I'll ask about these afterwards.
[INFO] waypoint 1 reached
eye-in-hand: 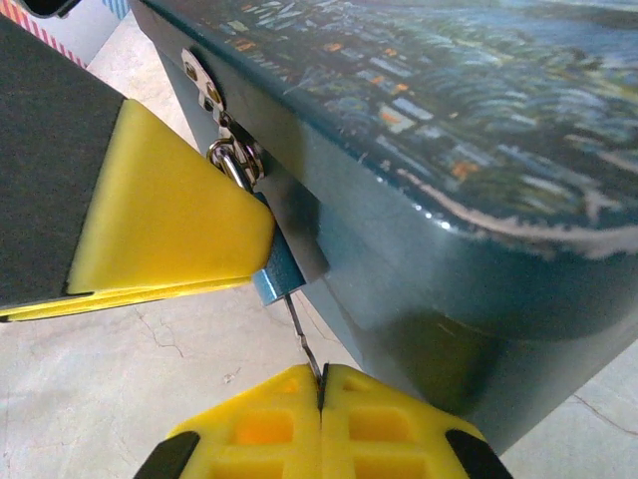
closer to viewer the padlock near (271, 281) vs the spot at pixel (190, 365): The padlock near (271, 281).
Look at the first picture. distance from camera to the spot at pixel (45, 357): 28.4 cm.
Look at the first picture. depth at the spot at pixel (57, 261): 6.3 cm.
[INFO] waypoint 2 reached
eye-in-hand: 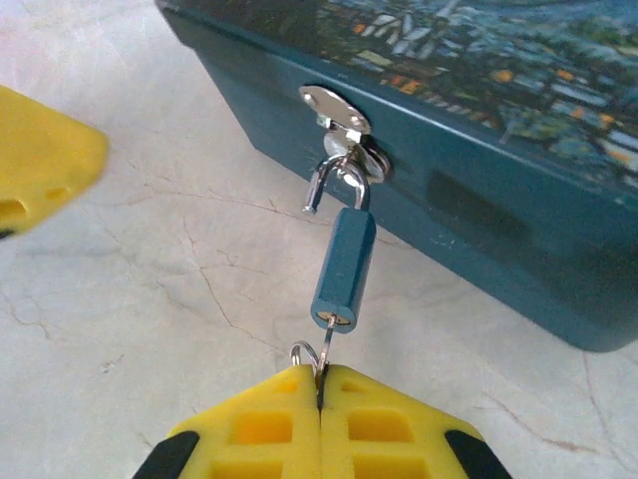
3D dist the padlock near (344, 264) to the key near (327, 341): 1.9 cm.
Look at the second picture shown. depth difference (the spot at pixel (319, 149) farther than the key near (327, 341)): 3.6 cm.
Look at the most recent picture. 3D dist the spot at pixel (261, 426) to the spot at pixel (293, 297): 7.6 cm.
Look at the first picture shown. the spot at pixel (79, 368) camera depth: 25.7 cm.
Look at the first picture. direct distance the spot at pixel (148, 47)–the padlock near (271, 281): 46.0 cm.
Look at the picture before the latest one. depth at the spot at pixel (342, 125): 5.9 cm.
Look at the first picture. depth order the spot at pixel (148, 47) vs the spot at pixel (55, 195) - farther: The spot at pixel (148, 47).
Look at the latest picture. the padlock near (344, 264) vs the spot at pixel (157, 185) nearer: The padlock near (344, 264).
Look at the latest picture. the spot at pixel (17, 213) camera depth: 10.9 cm.
